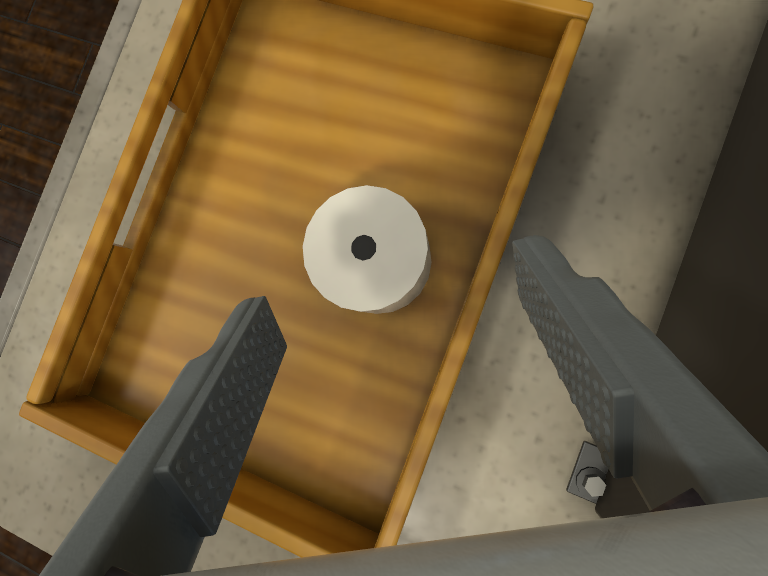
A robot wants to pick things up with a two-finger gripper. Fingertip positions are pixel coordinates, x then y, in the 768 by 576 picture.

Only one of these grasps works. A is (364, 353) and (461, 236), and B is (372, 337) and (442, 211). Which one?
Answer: B

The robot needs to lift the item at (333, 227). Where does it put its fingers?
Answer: [[321, 309], [425, 202]]

